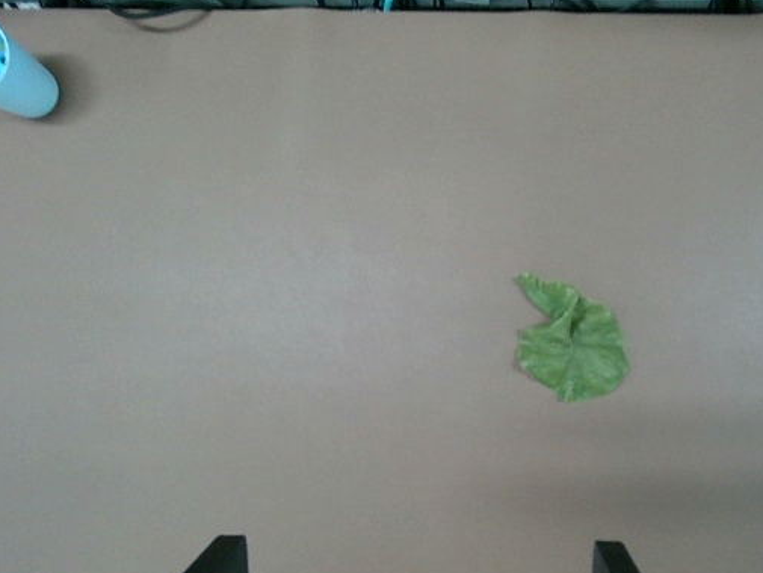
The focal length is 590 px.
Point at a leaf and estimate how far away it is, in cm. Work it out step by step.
Location: (571, 353)
Edge pixels: (571, 287), (574, 400)
Span in the image = √((574 - 571)² + (400 - 287)²) = 113 px
Real span ≈ 11.8 cm
Distance from the camera = focal length · real span / span in the image = 590 · 11.8 / 113 = 61.6 cm
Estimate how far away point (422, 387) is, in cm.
62.2
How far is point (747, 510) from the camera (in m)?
0.610
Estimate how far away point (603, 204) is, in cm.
61.9
